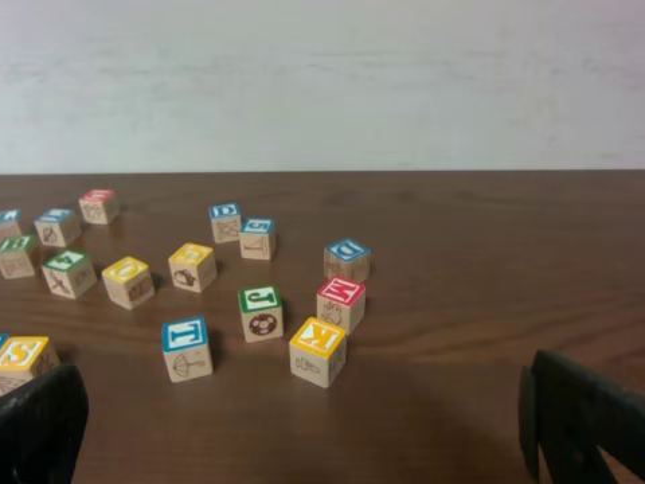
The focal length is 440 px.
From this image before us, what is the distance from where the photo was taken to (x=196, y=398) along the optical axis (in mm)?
291

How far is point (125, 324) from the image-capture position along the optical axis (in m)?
0.352

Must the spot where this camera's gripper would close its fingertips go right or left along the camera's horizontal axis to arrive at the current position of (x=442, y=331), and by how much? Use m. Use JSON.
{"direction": "right", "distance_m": 0.100}

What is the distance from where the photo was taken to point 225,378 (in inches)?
12.08

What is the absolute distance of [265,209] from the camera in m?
0.525

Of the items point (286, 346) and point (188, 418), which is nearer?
point (188, 418)

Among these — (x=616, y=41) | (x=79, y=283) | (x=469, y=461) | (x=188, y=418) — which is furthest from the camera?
(x=616, y=41)

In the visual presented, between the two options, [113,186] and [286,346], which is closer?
[286,346]

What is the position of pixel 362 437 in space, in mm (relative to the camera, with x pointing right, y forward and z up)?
(24, 269, -120)

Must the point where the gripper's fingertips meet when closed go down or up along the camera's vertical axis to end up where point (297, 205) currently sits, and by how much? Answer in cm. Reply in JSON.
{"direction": "up", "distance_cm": 8.0}

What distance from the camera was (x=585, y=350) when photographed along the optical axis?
0.333 meters

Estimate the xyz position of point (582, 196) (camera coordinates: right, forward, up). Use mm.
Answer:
(319, 553, 56)

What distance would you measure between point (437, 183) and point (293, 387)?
376 millimetres

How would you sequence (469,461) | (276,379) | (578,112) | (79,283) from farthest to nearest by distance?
(578,112) → (79,283) → (276,379) → (469,461)

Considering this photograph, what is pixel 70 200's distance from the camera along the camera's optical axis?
0.545 meters

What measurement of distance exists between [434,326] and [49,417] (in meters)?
0.312

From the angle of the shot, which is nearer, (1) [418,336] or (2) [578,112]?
(1) [418,336]

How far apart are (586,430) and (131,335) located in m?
0.332

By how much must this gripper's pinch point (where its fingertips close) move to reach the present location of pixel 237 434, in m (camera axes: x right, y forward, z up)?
(-0.048, 0.174, -0.086)

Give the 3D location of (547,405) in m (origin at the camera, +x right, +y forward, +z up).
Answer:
(0.045, 0.089, -0.033)

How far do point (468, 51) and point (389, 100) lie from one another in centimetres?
11.0

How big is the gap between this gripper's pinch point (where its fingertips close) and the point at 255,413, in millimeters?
207

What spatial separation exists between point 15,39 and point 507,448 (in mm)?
683

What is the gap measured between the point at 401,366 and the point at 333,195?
11.24 inches

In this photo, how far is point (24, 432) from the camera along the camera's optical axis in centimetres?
7.0

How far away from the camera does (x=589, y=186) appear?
1.901 feet

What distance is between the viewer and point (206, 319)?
1.177 ft
